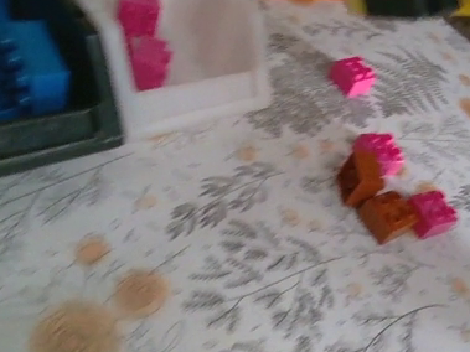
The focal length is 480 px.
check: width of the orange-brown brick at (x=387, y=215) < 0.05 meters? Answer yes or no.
yes
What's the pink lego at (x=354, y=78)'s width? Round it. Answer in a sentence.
The pink lego at (x=354, y=78) has a width of 0.04 meters.
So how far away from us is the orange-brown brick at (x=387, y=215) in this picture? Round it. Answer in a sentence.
Looking through the camera, the orange-brown brick at (x=387, y=215) is about 0.36 meters away.
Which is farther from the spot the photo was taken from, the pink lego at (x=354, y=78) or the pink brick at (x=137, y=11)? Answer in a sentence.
Ranking the pink lego at (x=354, y=78) and the pink brick at (x=137, y=11) by depth, the farther comes out as the pink lego.
